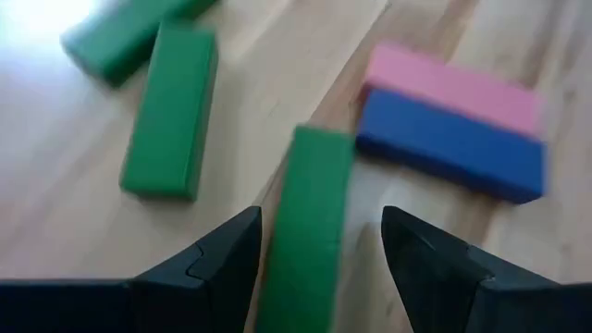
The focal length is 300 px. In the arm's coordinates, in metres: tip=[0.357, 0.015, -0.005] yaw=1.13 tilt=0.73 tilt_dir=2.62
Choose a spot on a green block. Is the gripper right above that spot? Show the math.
Green block: pixel (310, 222)
Spot straight below the gripper: (325, 221)
Error right in the image ≈ -0.007 m
Error up in the image ≈ -0.002 m
Image right, in the arm's axes = (cos(yaw), sin(yaw)) = (cos(1.13), sin(1.13)) = (0.427, 0.904)
Image up, in the arm's axes = (-sin(yaw), cos(yaw)) = (-0.904, 0.427)
Move = error right × image right + error up × image up = -0.007 × (0.427, 0.904) + (-0.002) × (-0.904, 0.427) = (-0.001, -0.007) m
Goal = tip + move = (0.357, 0.015) + (-0.001, -0.007) = (0.356, 0.008) m
Distance to move = √((-0.001)² + (-0.007)²) = 0.007 m
Lined up (within 0.02 m)? 0.007 < 0.02, so yes
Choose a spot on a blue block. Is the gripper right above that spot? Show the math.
Blue block: pixel (453, 153)
Spot straight below the gripper: (325, 221)
Error right in the image ≈ 0.050 m
Error up in the image ≈ 0.025 m
Image right, in the arm's axes = (cos(yaw), sin(yaw)) = (cos(1.13), sin(1.13)) = (0.427, 0.904)
Image up, in the arm's axes = (-sin(yaw), cos(yaw)) = (-0.904, 0.427)
Move = error right × image right + error up × image up = 0.050 × (0.427, 0.904) + 0.025 × (-0.904, 0.427) = (-0.001, 0.056) m
Goal = tip + move = (0.357, 0.015) + (-0.001, 0.056) = (0.356, 0.071) m
Distance to move = √((-0.001)² + 0.056²) = 0.056 m
Lined up (within 0.02 m)? 0.056 ≥ 0.02, so no
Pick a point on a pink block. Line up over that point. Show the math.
Pink block: pixel (453, 88)
Spot straight below the gripper: (325, 221)
Error right in the image ≈ 0.057 m
Error up in the image ≈ 0.056 m
Image right, in the arm's axes = (cos(yaw), sin(yaw)) = (cos(1.13), sin(1.13)) = (0.427, 0.904)
Image up, in the arm's axes = (-sin(yaw), cos(yaw)) = (-0.904, 0.427)
Move = error right × image right + error up × image up = 0.057 × (0.427, 0.904) + 0.056 × (-0.904, 0.427) = (-0.026, 0.075) m
Goal = tip + move = (0.357, 0.015) + (-0.026, 0.075) = (0.331, 0.090) m
Distance to move = √((-0.026)² + 0.075²) = 0.079 m
Lined up before the move (within 0.02 m)? 0.079 ≥ 0.02, so no
